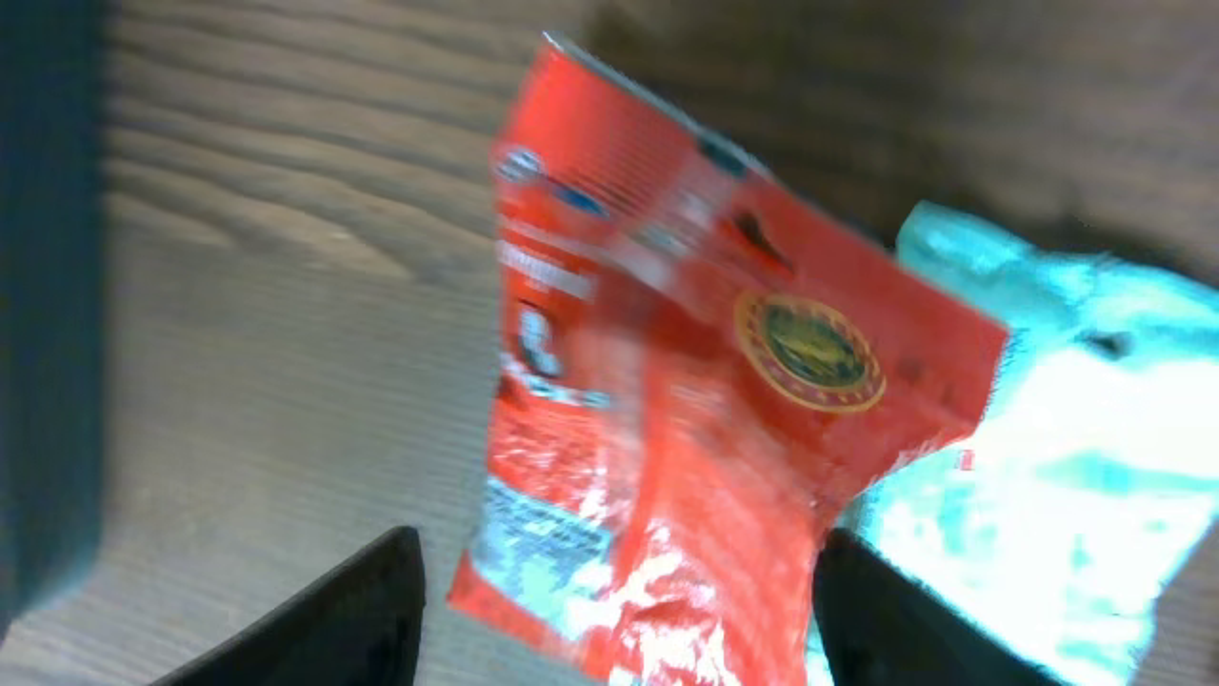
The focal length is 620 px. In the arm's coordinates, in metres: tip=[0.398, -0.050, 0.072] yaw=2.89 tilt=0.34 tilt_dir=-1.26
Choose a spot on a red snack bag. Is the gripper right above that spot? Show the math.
Red snack bag: at (658, 275)
Where the gripper would land: (663, 417)
Offset right in the picture ≈ 0.003 m
Offset up in the picture ≈ 0.042 m
Picture right, in the arm's axes = (cos(yaw), sin(yaw)) = (cos(2.89), sin(2.89)) = (-0.969, 0.249)
Picture up, in the arm's axes = (-sin(yaw), cos(yaw)) = (-0.249, -0.969)
Move = offset right × picture right + offset up × picture up = 0.003 × (-0.969, 0.249) + 0.042 × (-0.249, -0.969) = (-0.013, -0.040) m
Goal = tip + move = (0.398, -0.050) + (-0.013, -0.040) = (0.385, -0.090) m
Distance to move = √((-0.013)² + (-0.040)²) = 0.042 m
Lined up (within 0.02 m)? 0.042 ≥ 0.02, so no
